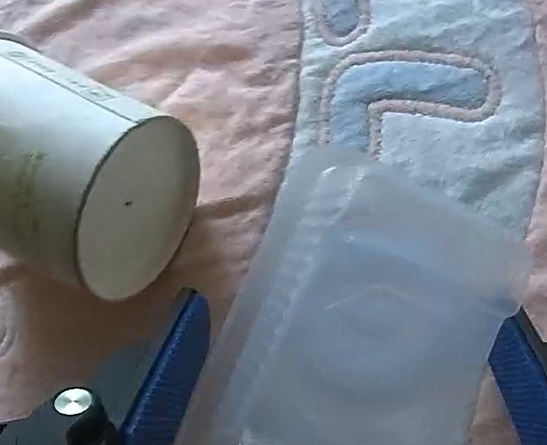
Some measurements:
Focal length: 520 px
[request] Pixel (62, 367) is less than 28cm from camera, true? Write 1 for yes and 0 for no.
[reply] 1
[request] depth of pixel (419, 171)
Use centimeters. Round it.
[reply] That's 14cm.
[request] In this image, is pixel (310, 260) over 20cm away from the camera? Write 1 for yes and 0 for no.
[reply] 0
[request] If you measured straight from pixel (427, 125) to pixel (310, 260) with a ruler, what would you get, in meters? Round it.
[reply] That's roughly 0.05m.
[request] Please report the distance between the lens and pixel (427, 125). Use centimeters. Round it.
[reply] The camera is 14cm from pixel (427, 125).
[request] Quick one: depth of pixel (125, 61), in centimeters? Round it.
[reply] I'd estimate 19cm.
